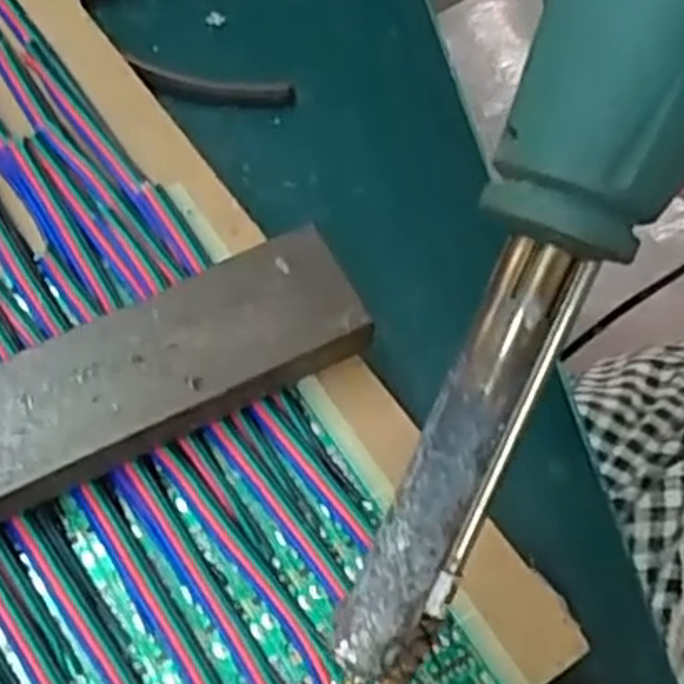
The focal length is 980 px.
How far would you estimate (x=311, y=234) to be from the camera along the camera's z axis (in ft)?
0.739

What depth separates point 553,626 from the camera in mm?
214

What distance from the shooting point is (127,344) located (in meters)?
0.212

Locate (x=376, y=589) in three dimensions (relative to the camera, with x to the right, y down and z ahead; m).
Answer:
(0.006, 0.044, 0.176)

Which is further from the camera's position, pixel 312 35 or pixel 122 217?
pixel 312 35

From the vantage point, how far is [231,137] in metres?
0.315

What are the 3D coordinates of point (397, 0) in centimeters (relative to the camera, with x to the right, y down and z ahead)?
(1.8, -11.7, 34.1)

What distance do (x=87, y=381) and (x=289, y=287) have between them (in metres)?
0.050

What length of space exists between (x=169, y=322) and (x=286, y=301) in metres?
0.027

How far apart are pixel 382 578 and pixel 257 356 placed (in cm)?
5.9

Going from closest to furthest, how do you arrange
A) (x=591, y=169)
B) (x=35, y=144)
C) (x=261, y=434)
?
1. (x=591, y=169)
2. (x=261, y=434)
3. (x=35, y=144)

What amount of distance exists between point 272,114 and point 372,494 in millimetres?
148

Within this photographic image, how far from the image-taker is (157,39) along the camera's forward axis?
32.9 cm

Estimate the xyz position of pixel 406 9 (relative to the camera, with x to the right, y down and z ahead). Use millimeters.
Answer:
(21, -114, 340)

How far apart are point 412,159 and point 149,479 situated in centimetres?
14.3

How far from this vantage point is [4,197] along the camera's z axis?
0.247 metres

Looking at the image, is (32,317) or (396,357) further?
(396,357)

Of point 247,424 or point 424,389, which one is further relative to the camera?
point 424,389

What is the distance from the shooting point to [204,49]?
0.332m

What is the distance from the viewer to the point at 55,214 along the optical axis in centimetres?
24.4

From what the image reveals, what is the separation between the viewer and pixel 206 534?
215 mm

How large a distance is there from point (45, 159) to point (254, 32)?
0.377 ft

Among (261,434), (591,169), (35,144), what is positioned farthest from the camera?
(35,144)
